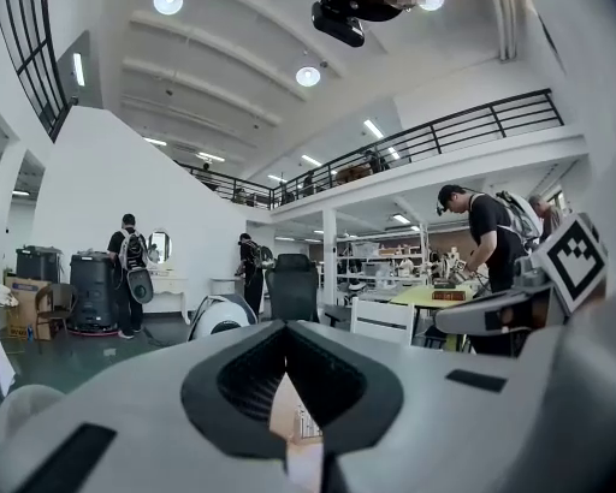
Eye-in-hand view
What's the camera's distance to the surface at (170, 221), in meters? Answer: Its depth is about 2.619 meters.
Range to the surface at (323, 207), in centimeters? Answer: Roughly 435.7 centimeters from the viewpoint.
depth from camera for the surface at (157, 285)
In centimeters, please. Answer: Depth: 226.9 centimeters.
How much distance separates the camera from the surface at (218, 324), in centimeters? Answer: 84.0 centimeters.
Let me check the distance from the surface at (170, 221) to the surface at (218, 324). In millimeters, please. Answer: Close to 2750 millimeters.
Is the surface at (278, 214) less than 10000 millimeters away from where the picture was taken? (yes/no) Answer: Yes.
